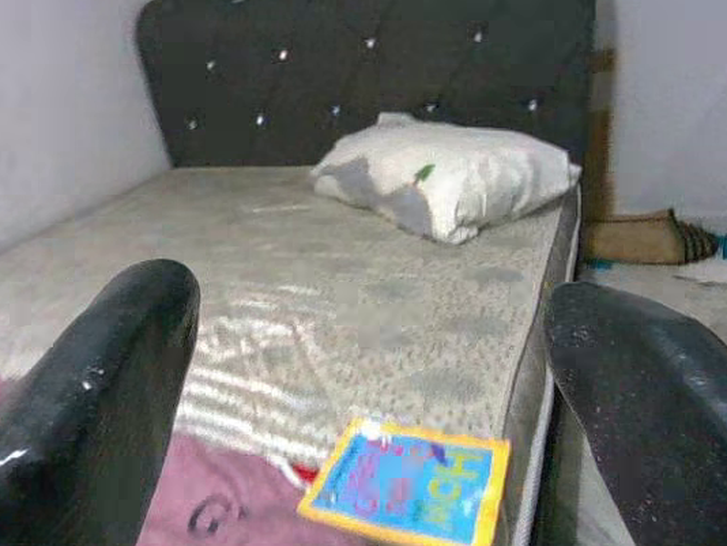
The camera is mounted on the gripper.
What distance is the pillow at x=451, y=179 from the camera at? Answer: Estimated at 1.11 m.
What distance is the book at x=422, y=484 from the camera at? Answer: Estimated at 0.56 m.
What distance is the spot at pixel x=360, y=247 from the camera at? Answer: Estimated at 1.13 m.
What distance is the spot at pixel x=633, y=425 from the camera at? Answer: Estimated at 0.08 m.
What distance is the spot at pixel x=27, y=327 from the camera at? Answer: Estimated at 0.99 m.
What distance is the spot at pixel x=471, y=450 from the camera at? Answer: Estimated at 0.60 m.
